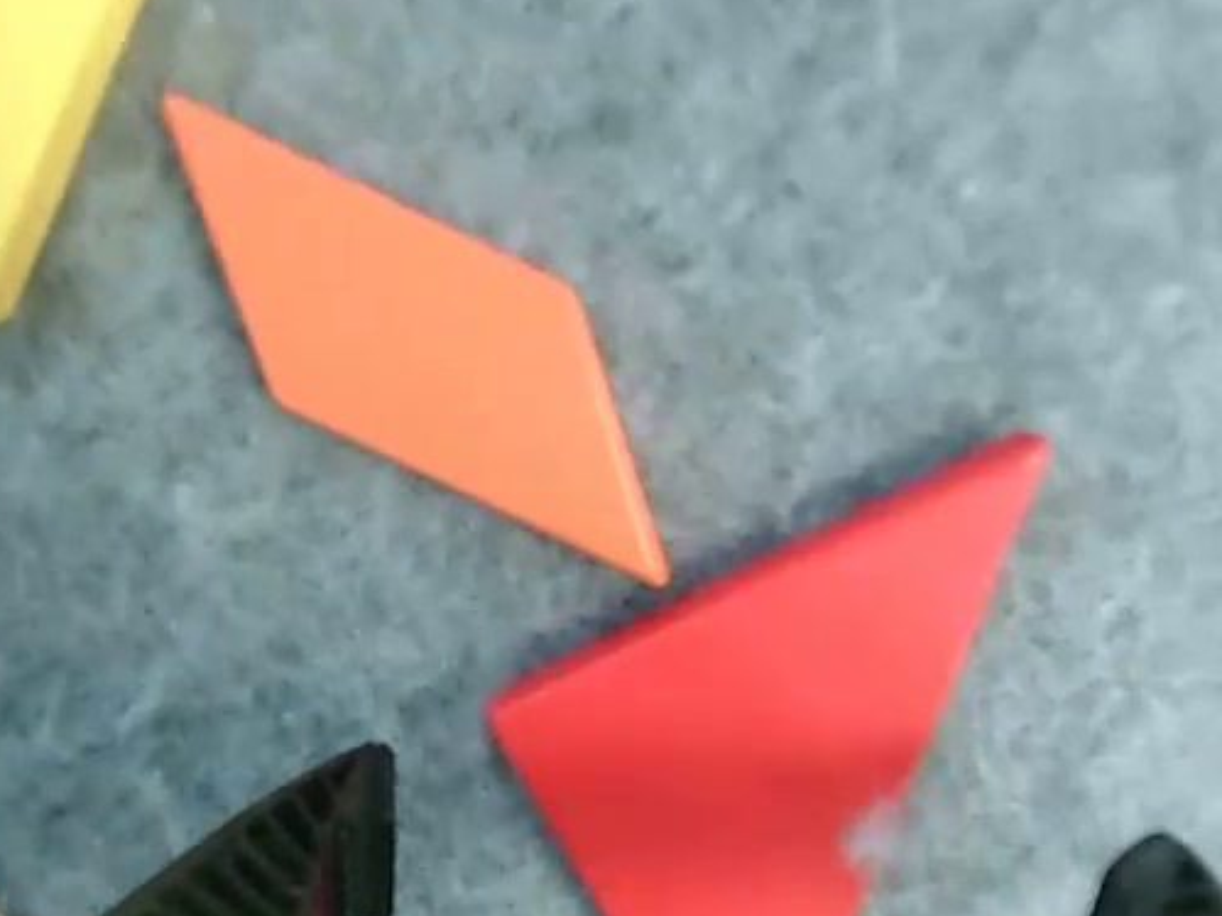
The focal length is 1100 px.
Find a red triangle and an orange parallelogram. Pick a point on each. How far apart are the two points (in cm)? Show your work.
Red triangle: pixel (770, 721), depth ~ 12.7 cm
Orange parallelogram: pixel (419, 339), depth ~ 12.1 cm
Difference across the image ~ 5.8 cm
Depth difference = 12.7 - 12.1 = 0.6 cm
Total distance = sqrt(difference across the image**2 + depth difference**2) = sqrt(5.8**2 + 0.6**2) = 5.8 cm
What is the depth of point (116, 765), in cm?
14.9
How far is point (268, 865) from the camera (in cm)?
10.2
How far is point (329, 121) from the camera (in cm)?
12.4
